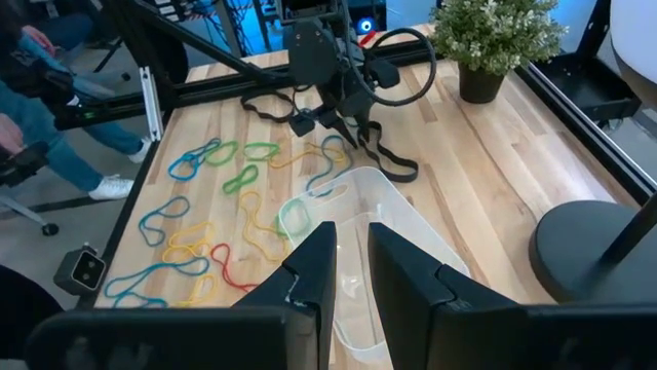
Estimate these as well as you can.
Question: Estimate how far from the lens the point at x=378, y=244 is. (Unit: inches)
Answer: approximately 3.6 in

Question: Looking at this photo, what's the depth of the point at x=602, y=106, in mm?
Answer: approximately 1251 mm

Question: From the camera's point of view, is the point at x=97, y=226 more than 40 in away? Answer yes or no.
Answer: yes

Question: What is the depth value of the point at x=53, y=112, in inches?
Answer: approximately 29.2 in

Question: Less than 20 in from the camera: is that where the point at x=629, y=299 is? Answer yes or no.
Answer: yes

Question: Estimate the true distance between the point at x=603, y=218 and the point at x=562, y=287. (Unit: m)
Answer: approximately 0.110 m

